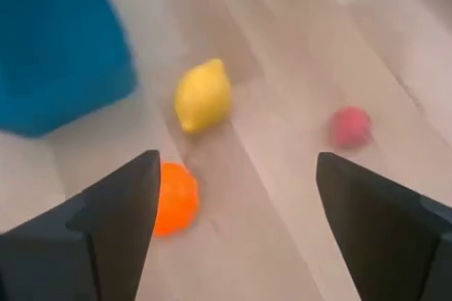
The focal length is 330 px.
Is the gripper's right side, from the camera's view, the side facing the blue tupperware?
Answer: no
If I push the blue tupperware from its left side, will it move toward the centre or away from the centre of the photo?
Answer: toward the centre
